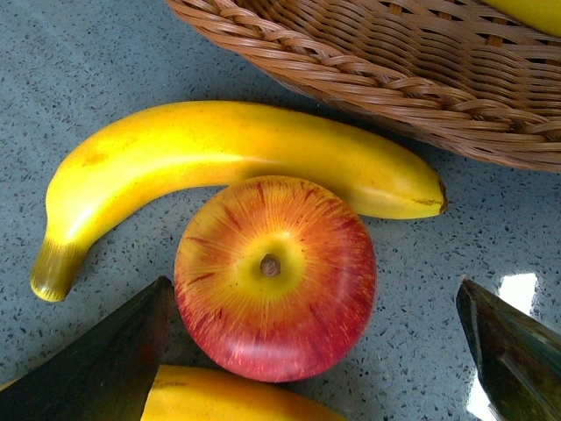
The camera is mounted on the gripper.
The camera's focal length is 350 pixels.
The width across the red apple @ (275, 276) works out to 6.6 cm.
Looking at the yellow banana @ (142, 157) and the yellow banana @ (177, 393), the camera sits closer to the yellow banana @ (177, 393).
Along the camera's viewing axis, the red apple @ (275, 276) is 11.1 cm out.
